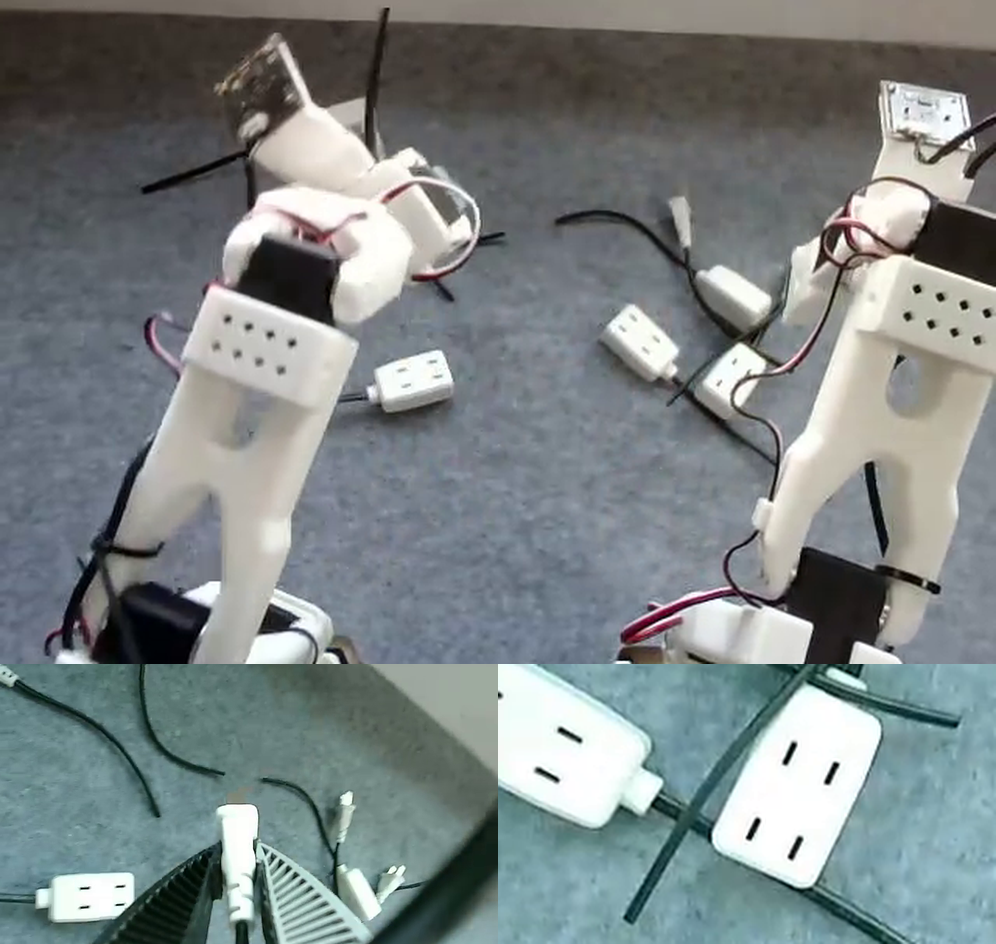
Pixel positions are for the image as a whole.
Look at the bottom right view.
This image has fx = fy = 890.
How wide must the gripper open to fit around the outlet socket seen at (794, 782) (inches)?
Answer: ~1.2 inches.
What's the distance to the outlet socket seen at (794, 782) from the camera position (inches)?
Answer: ~9.3 inches.
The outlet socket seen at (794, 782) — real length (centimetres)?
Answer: ~5.0 centimetres.
